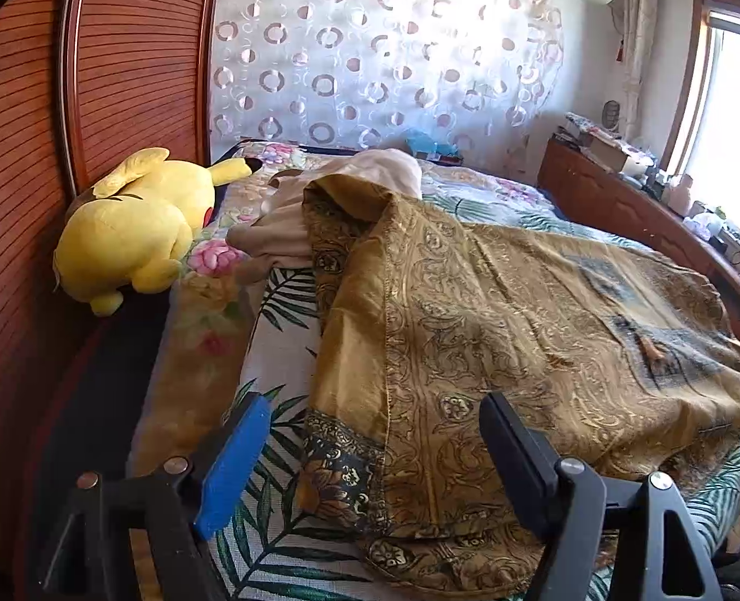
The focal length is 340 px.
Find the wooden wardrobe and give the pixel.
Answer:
(54, 136)

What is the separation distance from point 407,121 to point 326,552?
212.8 centimetres

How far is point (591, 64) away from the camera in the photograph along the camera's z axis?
1.507m

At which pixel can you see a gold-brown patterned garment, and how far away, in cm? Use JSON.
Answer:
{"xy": [518, 322], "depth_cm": 22.8}

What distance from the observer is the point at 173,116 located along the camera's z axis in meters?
0.771

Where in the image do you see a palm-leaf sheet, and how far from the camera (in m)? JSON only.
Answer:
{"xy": [283, 575], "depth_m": 0.104}

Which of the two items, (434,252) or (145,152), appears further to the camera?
(145,152)

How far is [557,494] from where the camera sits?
6.1 centimetres

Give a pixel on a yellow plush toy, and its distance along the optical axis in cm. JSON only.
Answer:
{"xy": [135, 224], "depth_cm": 40.2}

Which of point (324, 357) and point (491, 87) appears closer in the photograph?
point (324, 357)

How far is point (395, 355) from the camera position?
186mm

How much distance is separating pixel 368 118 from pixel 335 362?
78.64 inches

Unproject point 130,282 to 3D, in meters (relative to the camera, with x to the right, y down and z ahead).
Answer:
(-0.364, -0.032, 0.421)

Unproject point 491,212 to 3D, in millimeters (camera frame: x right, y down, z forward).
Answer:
(160, -118, 418)

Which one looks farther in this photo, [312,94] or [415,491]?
[312,94]

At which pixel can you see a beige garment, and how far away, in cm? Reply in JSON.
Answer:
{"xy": [328, 192], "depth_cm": 28.4}

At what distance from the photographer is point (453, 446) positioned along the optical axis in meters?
0.151

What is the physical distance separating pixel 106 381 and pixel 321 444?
453 millimetres

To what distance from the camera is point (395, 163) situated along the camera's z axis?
0.369 m

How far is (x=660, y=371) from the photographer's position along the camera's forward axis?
0.210 metres

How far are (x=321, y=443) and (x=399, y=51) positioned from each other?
6.796 ft

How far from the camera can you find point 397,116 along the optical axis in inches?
72.10
